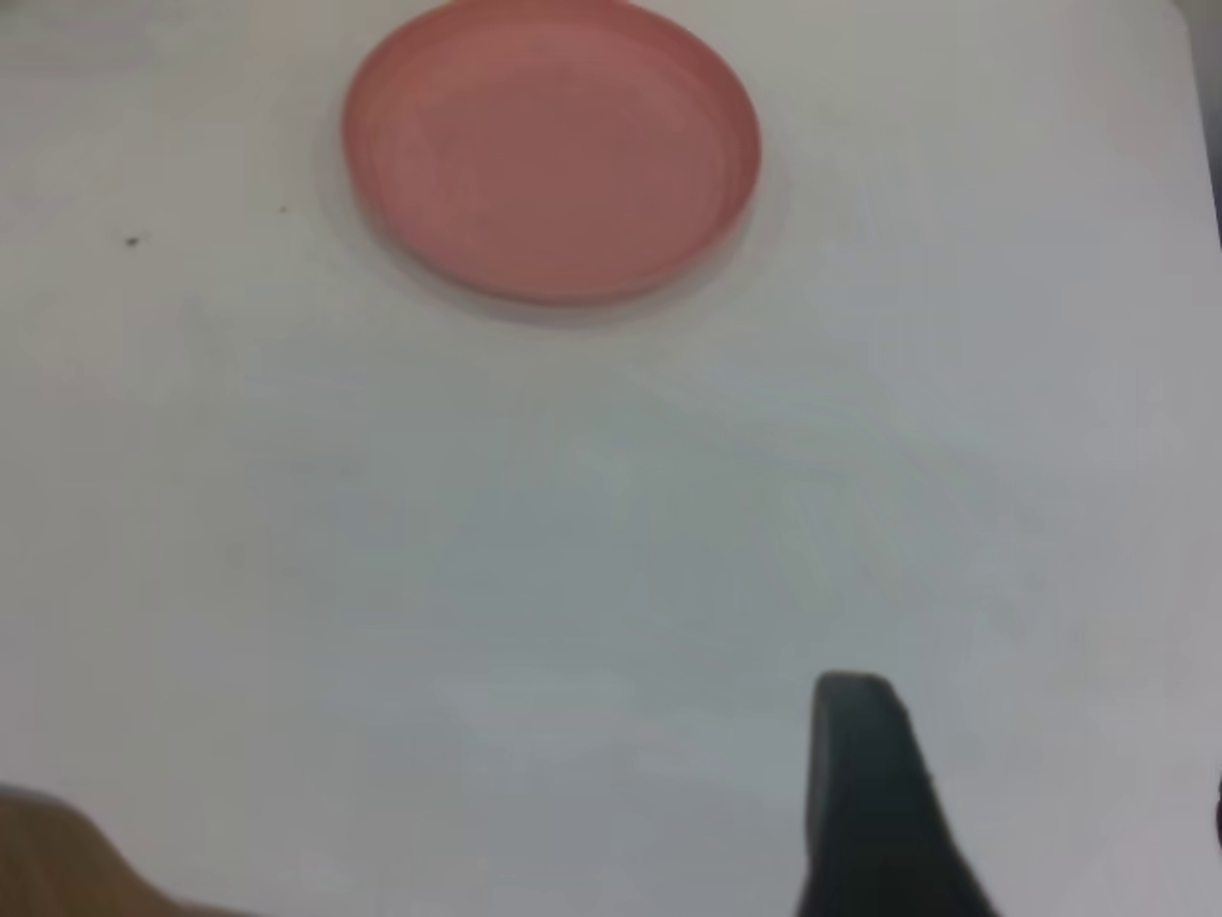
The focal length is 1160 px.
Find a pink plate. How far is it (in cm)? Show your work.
Position in the image: (558, 151)
Edge pixels: (346, 151), (758, 151)
Span in the image = 758 - 346 = 412 px
Physical span ≈ 20.0 cm
Distance from the camera = focal length * physical span / span in the image = 1160 * 20.0 / 412 = 56.3 cm
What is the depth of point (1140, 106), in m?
0.631
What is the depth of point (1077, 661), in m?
0.464
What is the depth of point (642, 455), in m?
0.496
